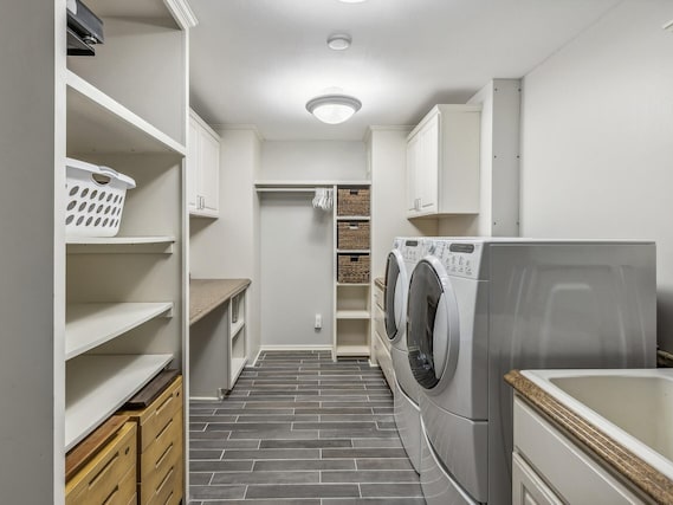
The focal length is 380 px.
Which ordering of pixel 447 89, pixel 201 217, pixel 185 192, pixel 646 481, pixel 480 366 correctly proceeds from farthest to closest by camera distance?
pixel 201 217, pixel 447 89, pixel 185 192, pixel 480 366, pixel 646 481

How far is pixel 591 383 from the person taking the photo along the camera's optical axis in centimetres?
119

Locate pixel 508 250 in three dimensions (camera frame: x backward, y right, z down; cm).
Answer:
(-135, 59, -1)

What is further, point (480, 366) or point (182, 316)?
point (182, 316)

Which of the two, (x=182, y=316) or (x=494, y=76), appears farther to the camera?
(x=494, y=76)

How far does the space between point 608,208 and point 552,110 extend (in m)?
0.77

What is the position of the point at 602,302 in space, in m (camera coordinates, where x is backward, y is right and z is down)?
(-1.39, 0.94, 0.18)

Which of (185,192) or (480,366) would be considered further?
(185,192)

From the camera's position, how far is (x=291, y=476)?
2.03 m

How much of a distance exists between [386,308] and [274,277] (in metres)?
1.95

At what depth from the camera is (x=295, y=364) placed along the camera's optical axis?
12.4 ft

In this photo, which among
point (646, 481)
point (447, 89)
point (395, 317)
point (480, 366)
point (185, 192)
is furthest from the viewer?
point (447, 89)

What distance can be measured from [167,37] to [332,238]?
2724 mm

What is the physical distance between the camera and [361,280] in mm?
3830

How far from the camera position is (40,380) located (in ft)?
2.69

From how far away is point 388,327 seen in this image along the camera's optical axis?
8.23ft

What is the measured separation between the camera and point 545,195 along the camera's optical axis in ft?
7.89

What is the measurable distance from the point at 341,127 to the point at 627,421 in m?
3.21

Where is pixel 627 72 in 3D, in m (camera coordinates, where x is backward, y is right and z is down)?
(-1.78, 1.31, -0.81)

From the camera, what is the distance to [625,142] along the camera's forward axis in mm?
1791

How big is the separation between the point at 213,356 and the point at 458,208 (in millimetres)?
2221

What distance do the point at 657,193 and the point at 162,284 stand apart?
2102 mm

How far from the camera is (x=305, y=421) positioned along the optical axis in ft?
8.60
